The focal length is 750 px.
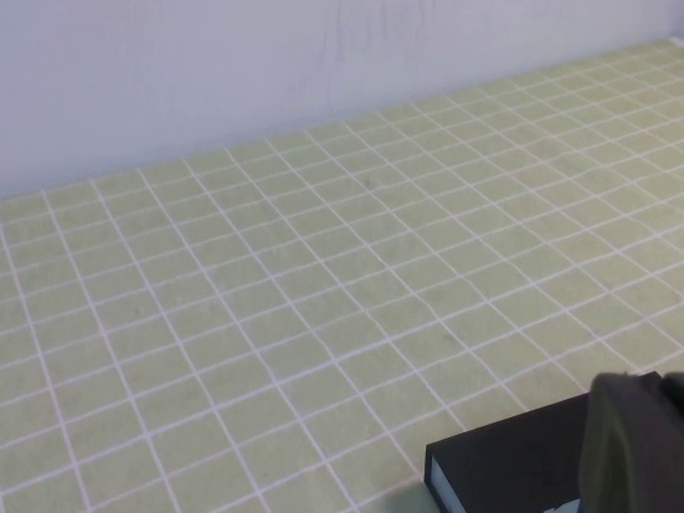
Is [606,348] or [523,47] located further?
[523,47]

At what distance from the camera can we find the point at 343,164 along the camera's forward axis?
784 millimetres

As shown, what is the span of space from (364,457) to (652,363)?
221mm

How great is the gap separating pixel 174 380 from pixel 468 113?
487 millimetres

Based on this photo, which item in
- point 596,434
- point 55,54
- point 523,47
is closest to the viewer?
point 596,434

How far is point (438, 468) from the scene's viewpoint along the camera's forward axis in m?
0.42

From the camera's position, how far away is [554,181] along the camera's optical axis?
0.74m

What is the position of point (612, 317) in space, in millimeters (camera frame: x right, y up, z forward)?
(209, -47, 576)

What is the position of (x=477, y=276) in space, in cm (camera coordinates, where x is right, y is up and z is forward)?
(11.3, -1.7, 62.4)

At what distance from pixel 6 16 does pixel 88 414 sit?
14.19 inches

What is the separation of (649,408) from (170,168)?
0.74 meters

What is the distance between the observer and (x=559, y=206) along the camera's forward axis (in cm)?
70.1

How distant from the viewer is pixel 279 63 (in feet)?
2.63

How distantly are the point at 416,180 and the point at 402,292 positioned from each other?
0.18 meters

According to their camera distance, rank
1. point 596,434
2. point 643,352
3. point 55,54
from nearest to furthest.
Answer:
point 596,434, point 643,352, point 55,54

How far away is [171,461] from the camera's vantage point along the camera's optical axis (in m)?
0.49

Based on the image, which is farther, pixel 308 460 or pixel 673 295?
pixel 673 295

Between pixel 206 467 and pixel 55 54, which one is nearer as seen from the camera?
pixel 206 467

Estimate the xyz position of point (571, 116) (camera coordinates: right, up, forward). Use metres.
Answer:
(0.259, 0.158, 0.847)

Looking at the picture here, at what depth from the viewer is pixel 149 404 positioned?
53.2 centimetres

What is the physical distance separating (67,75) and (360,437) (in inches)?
17.70

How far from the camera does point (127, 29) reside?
0.71 m

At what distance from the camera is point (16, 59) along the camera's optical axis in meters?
0.69
